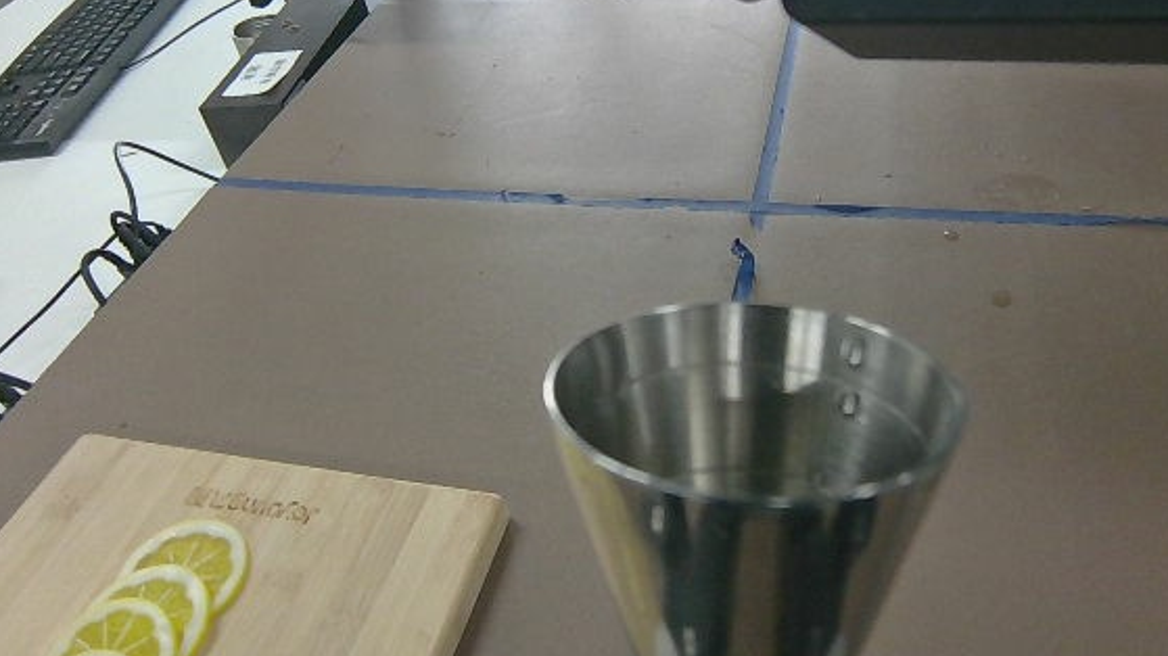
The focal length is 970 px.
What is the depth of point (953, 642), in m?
0.39
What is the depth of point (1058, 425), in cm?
46.2
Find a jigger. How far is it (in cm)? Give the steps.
Location: (698, 502)
Edge pixels: (575, 496), (928, 496)
Apparent size = 928 - 575 = 353 px
Real size: about 6.9 cm
Depth = focal length * real size / apparent size = 970 * 6.9 / 353 = 19.0 cm
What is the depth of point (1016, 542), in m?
0.42
